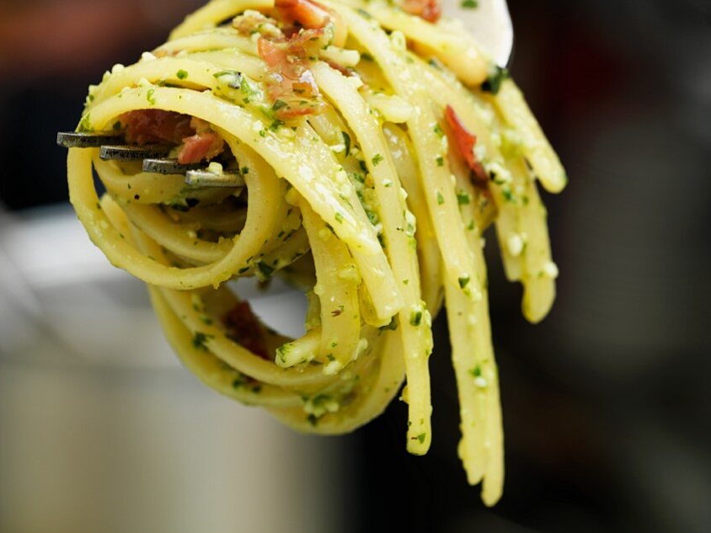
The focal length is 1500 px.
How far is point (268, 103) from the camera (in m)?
0.182
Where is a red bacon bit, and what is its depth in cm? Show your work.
Position in the image: (173, 133)
Edge pixels: (121, 118), (223, 147)
Span in pixels = √((223 - 121)² + (147 - 118)²) = 106 px
Physical span ≈ 1.3 cm
Distance from the camera = focal length · physical span / span in pixels = 1500 · 1.3 / 106 = 18.4 cm
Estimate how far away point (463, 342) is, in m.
0.202
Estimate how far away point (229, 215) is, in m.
0.197
